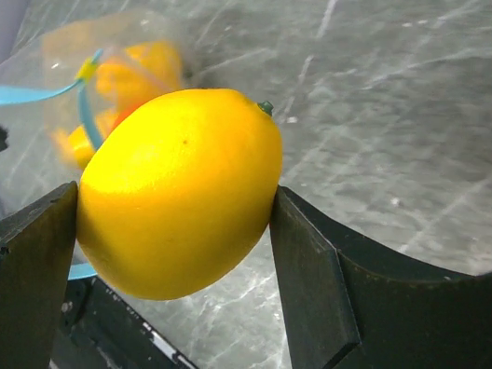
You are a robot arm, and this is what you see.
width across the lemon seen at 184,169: 6.3 cm
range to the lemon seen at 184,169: 12.1 cm
